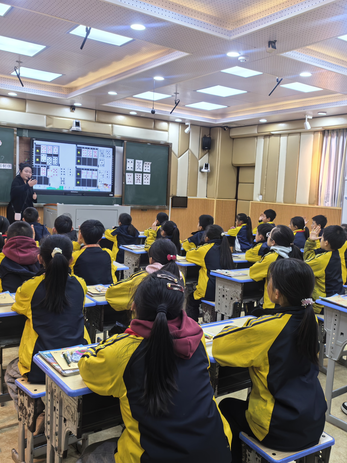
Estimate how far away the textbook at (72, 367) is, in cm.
163.2
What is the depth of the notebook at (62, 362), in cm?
163.2
